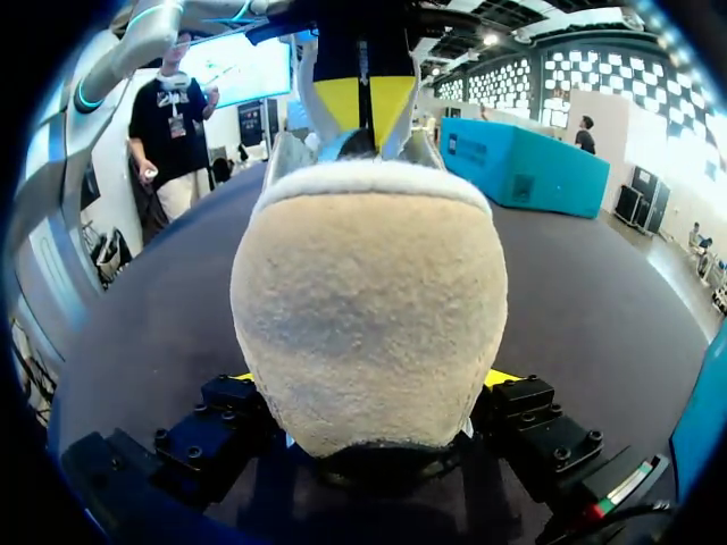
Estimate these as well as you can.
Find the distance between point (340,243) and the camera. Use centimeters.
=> About 4 cm from the camera.
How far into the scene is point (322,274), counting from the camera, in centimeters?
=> 5 cm.
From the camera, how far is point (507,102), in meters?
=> The camera is 4.45 m from point (507,102).
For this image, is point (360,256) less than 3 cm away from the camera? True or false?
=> False
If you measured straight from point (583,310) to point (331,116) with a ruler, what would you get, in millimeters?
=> It comes to 249 mm.
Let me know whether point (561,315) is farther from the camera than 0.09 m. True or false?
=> True
